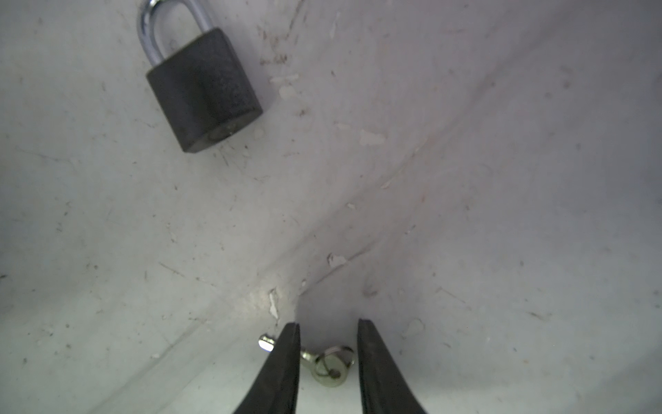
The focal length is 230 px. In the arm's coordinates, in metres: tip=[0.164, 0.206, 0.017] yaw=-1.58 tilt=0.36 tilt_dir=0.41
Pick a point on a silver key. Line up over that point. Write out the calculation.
Silver key: pixel (329, 368)
Where the gripper would land: (326, 326)
Error right in the picture ≈ 0.001 m
Error up in the picture ≈ -0.018 m
Picture right, in the arm's axes = (cos(yaw), sin(yaw)) = (cos(-1.58), sin(-1.58)) = (-0.009, -1.000)
Picture up, in the arm's axes = (-sin(yaw), cos(yaw)) = (1.000, -0.009)
Move = error right · picture right + error up · picture up = 0.001 · (-0.009, -1.000) + (-0.018) · (1.000, -0.009) = (-0.018, -0.001) m
New position = tip + move = (0.164, 0.206) + (-0.018, -0.001) = (0.146, 0.205) m
Length of the move = √((-0.018)² + (-0.001)²) = 0.018 m
Lined up to begin with (within 0.02 m)? 0.018 < 0.02, so yes
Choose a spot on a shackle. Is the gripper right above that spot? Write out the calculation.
Shackle: pixel (155, 55)
Where the gripper would land: (326, 326)
Error right in the picture ≈ -0.065 m
Error up in the picture ≈ 0.102 m
Picture right, in the arm's axes = (cos(yaw), sin(yaw)) = (cos(-1.58), sin(-1.58)) = (-0.009, -1.000)
Picture up, in the arm's axes = (-sin(yaw), cos(yaw)) = (1.000, -0.009)
Move = error right · picture right + error up · picture up = -0.065 · (-0.009, -1.000) + 0.102 · (1.000, -0.009) = (0.103, 0.064) m
New position = tip + move = (0.164, 0.206) + (0.103, 0.064) = (0.267, 0.270) m
Length of the move = √(0.103² + 0.064²) = 0.121 m
Lined up (within 0.02 m)? 0.121 ≥ 0.02, so no
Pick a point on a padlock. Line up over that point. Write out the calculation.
Padlock: pixel (201, 85)
Where the gripper would land: (326, 326)
Error right in the picture ≈ -0.041 m
Error up in the picture ≈ 0.089 m
Picture right, in the arm's axes = (cos(yaw), sin(yaw)) = (cos(-1.58), sin(-1.58)) = (-0.009, -1.000)
Picture up, in the arm's axes = (-sin(yaw), cos(yaw)) = (1.000, -0.009)
Move = error right · picture right + error up · picture up = -0.041 · (-0.009, -1.000) + 0.089 · (1.000, -0.009) = (0.089, 0.040) m
New position = tip + move = (0.164, 0.206) + (0.089, 0.040) = (0.253, 0.246) m
Length of the move = √(0.089² + 0.040²) = 0.098 m
Lined up to begin with (within 0.02 m)? 0.098 ≥ 0.02, so no
